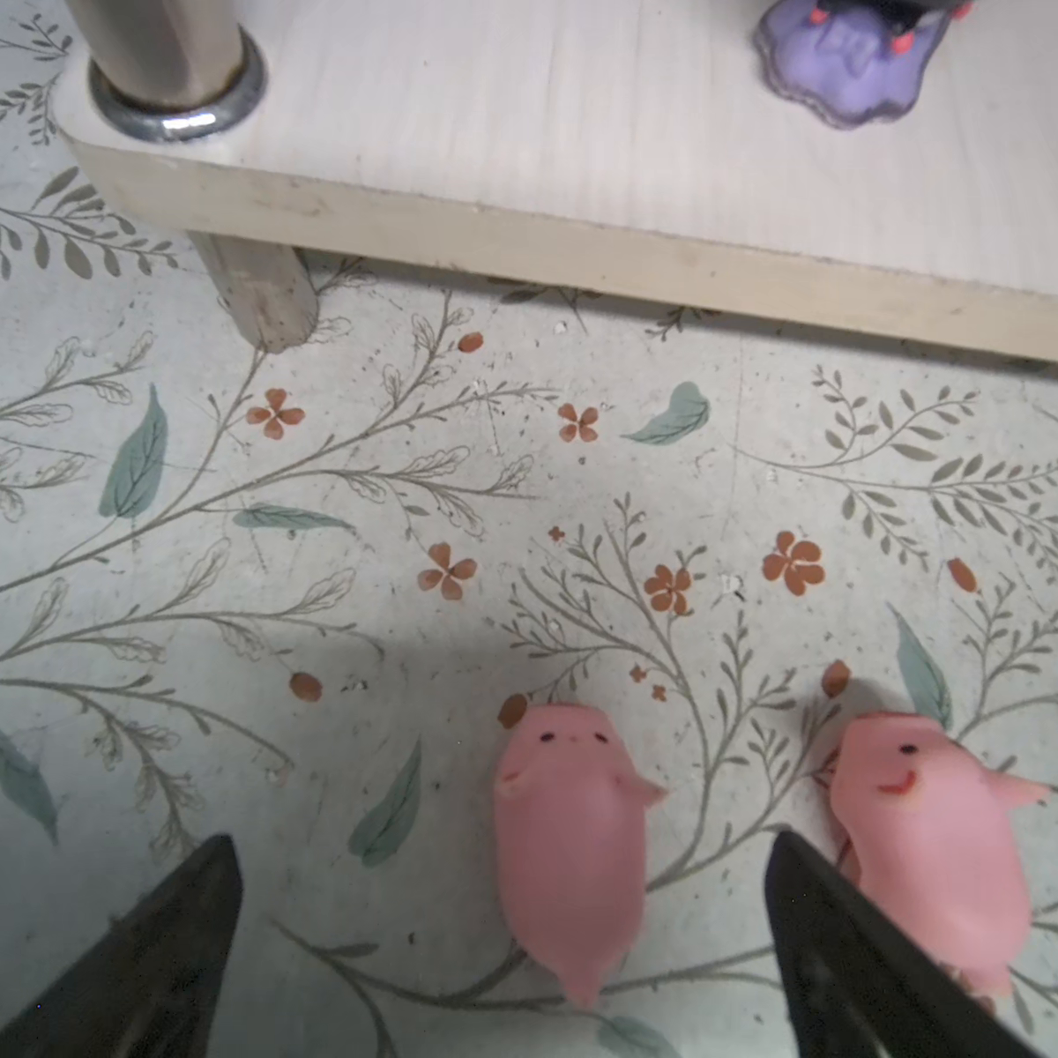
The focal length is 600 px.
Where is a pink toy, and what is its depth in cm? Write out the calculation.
Location: (574, 799)
Edge pixels: (497, 841), (644, 868)
Apparent span = √((644 - 497)² + (868 - 841)²) = 149 px
True span ≈ 2.9 cm
Depth = focal length × true span / apparent span = 600 × 2.9 / 149 = 11.7 cm
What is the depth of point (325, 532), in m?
0.153
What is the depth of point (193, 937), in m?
0.080
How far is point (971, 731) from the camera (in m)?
0.150
